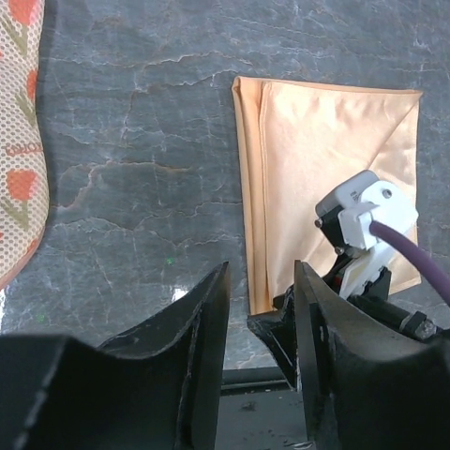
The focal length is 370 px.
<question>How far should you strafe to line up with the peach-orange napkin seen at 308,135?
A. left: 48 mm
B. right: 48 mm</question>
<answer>B</answer>
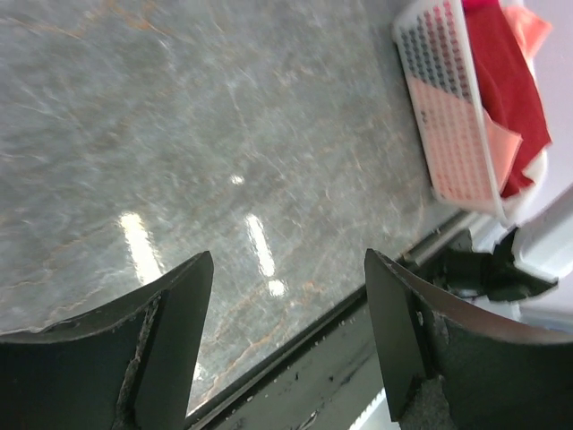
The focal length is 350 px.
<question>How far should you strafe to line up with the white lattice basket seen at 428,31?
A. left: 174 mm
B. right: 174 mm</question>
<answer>B</answer>
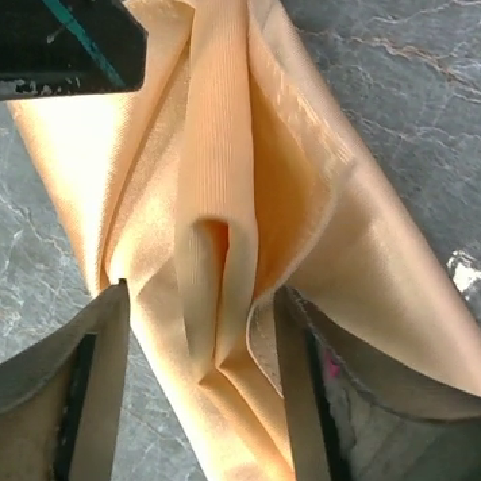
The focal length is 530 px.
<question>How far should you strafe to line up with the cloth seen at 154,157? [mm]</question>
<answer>left: 13 mm</answer>
